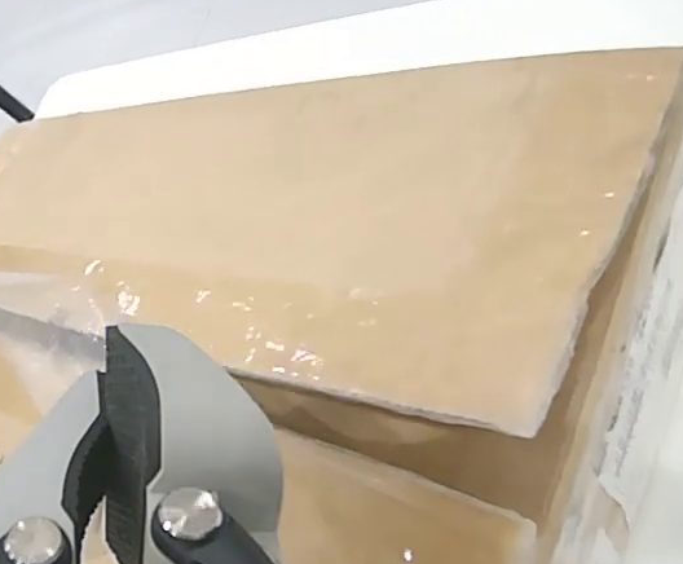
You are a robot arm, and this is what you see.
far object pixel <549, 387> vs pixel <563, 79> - pixel <563, 79>
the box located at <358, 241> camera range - 0.19 m
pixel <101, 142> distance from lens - 0.28 m
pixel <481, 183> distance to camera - 0.18 m
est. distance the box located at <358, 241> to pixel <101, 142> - 0.16 m
